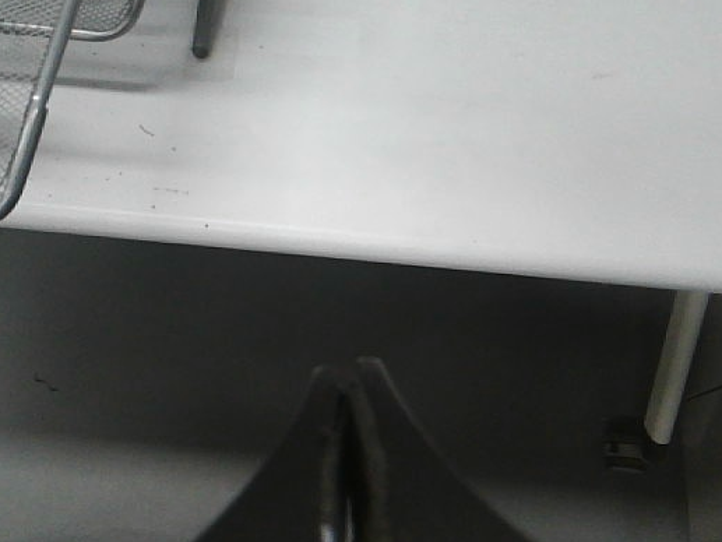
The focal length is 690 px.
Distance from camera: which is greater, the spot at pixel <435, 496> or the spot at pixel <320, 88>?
The spot at pixel <320, 88>.
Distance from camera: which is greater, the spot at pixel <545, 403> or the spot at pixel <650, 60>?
The spot at pixel <545, 403>.
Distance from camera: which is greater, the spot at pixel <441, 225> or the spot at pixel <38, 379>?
The spot at pixel <38, 379>.
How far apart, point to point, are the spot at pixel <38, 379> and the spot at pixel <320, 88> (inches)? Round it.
35 inches.
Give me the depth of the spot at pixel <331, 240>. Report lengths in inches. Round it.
15 inches.
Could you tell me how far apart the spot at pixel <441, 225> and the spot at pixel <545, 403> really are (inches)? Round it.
30 inches.
